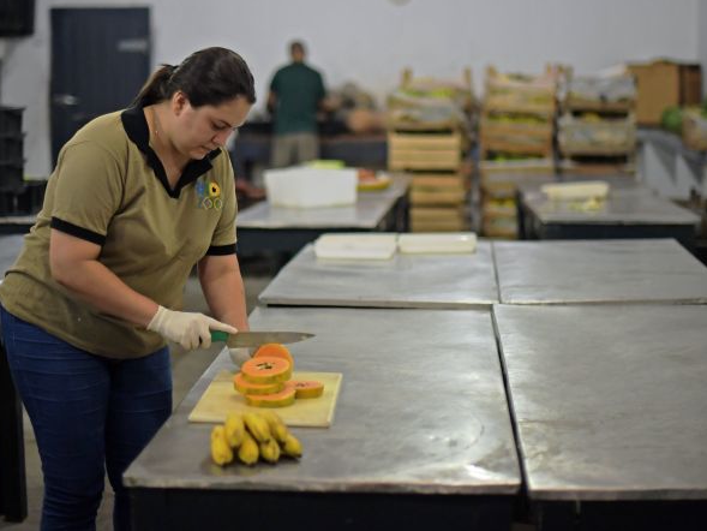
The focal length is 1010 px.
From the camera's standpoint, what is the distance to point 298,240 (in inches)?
185

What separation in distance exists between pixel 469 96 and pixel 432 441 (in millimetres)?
8075

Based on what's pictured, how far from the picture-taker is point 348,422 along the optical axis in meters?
1.92

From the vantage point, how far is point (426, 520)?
1646 mm

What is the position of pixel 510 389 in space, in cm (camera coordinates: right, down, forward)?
(33, 26, 211)

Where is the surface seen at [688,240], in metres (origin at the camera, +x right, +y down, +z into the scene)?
(1.59, -0.12, 4.79)

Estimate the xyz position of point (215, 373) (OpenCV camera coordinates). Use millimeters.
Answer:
(-305, 237, 2241)

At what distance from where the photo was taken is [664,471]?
5.45 feet

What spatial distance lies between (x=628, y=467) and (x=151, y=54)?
386 inches

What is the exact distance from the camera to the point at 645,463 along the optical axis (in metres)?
1.70

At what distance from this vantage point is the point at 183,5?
1061cm

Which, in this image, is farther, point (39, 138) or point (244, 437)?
point (39, 138)

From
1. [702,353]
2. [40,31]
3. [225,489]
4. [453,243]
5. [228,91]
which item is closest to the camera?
[225,489]

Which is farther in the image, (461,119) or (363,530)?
(461,119)

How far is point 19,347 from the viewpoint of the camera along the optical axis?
2190 millimetres

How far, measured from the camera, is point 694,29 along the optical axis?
1028 centimetres

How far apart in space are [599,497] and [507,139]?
25.6 feet

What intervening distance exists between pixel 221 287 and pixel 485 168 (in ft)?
22.4

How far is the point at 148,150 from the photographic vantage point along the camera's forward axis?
2.07m

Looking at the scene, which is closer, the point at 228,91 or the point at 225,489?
the point at 225,489

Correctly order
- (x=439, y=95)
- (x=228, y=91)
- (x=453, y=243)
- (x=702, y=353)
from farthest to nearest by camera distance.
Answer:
1. (x=439, y=95)
2. (x=453, y=243)
3. (x=702, y=353)
4. (x=228, y=91)

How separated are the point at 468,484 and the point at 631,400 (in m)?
0.58

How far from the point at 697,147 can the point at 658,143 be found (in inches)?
94.8
